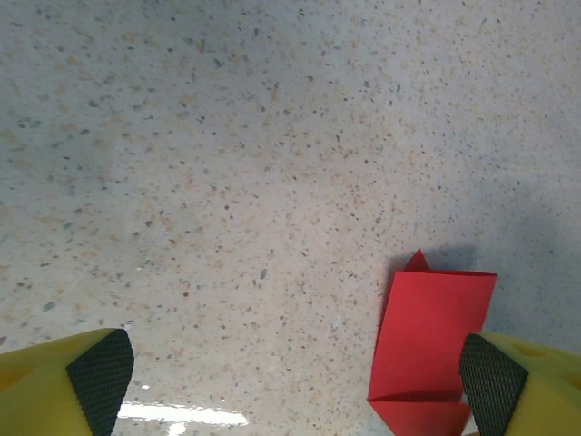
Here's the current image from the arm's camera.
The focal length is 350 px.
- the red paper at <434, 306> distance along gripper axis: 125 mm
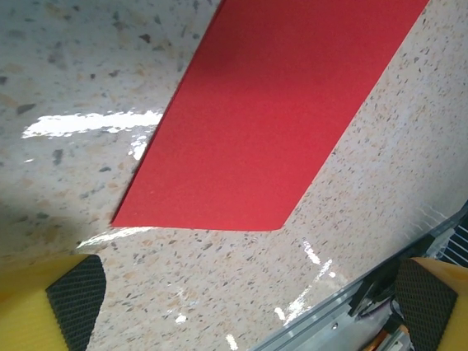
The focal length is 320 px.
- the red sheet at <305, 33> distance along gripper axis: 46 mm
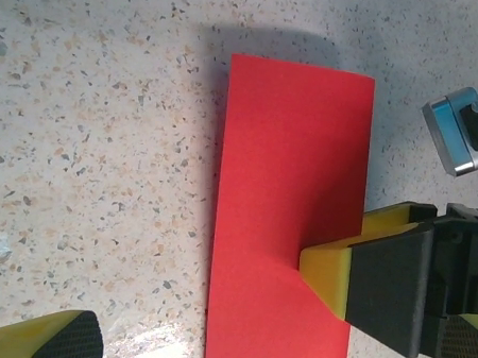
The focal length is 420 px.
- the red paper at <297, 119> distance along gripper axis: 142 mm
